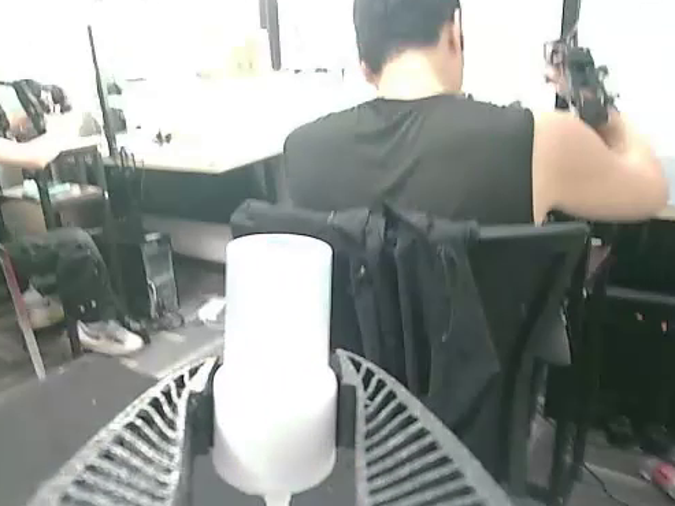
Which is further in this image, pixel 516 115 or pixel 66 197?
pixel 66 197

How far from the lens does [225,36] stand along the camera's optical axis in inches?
107.23

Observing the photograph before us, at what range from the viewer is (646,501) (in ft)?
4.933

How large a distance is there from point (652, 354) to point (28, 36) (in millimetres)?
2928

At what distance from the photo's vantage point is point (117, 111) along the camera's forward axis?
2.703 m

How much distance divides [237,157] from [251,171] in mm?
92

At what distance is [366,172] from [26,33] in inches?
107.43

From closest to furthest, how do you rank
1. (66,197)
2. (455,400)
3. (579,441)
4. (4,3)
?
1. (455,400)
2. (579,441)
3. (66,197)
4. (4,3)

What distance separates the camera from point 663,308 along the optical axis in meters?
1.455

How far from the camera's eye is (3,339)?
7.888ft

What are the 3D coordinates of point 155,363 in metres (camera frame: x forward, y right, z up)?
(2.220, -0.661, -0.401)

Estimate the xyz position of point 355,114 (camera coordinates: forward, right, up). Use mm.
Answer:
(890, 25, 198)

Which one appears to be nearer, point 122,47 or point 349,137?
point 349,137

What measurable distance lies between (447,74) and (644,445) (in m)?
1.202

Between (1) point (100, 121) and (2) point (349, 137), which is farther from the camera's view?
(1) point (100, 121)

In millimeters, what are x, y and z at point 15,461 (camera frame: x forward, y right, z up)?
(598, -318, -206)

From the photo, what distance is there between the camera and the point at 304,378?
117 millimetres

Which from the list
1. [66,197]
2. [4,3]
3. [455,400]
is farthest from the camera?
[4,3]

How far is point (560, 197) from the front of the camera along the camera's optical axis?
827mm

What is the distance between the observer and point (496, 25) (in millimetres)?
1967

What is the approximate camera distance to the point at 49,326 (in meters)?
2.393

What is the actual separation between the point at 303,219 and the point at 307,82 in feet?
6.140

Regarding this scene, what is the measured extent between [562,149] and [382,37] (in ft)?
0.954
